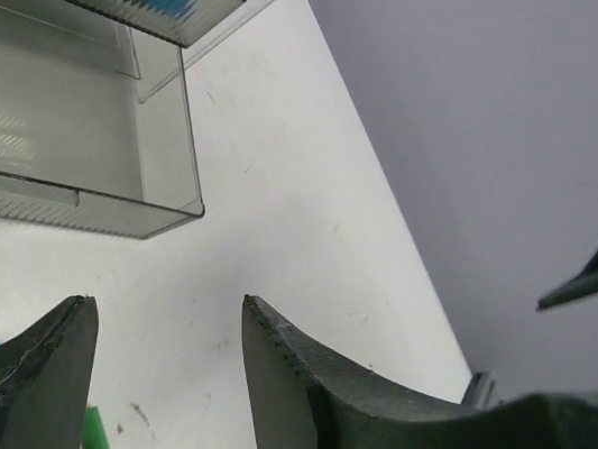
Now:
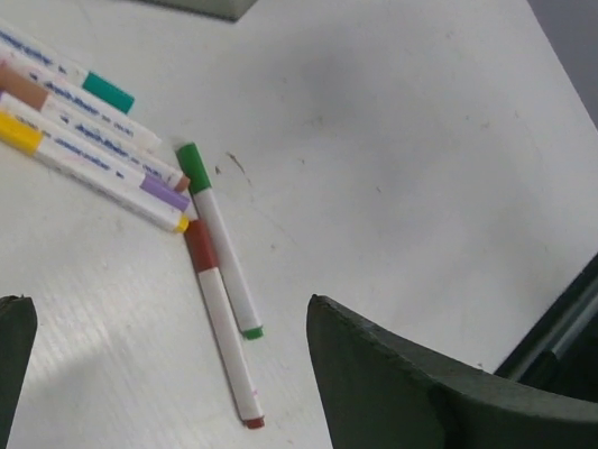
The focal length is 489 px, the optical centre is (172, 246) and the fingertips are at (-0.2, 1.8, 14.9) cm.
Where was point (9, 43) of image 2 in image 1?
out of view
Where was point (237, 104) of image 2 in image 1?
[144, 341]
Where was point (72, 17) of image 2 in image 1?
out of view
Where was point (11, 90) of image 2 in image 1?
out of view
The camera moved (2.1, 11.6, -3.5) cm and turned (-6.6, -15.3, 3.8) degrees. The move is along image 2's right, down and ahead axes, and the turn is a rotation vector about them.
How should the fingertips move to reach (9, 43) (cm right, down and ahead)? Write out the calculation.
In image 1: out of view, so can't triangulate
Depth ~ 26.3 cm
Right of the camera ~ -8.9 cm
Down from the camera ~ -11.1 cm
Offset = (right, down, depth) - fingertips = (-8.9, -11.1, 26.3) - (-0.2, 1.8, 14.9) = (-8.7, -12.9, 11.4) cm
Between the fingers? no
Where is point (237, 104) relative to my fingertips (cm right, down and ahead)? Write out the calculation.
In image 1: (144, 341)
Lens distortion: small
With the camera's turn undone = (144, 341) rotated by (6.6, 15.3, -3.8) degrees = (280, 282)
Parallax in y = 282 - 104 = 178 px
Pixels from centre = 282 - 246 = 36 px
Depth = (focal length * move down - pixels from centre * move ahead) / parallax = (489 * 11.6 - 36 * (-3.5)) / 178 = (5672.4 - (-126)) / 178 = 5798.4 / 178 = 32.6 cm
Right of the camera = (x - centre x) * depth / focal length = (237 - 172) * 32.6 / 489 = 4.3 cm
Down from the camera = (y - centre y) * depth / focal length = (104 - 246) * 32.6 / 489 = -9.5 cm
Offset = (right, down, depth) - fingertips = (4.3, -9.5, 32.6) - (-0.2, 1.8, 14.9) = (4.5, -11.3, 17.7) cm
Between the fingers? no
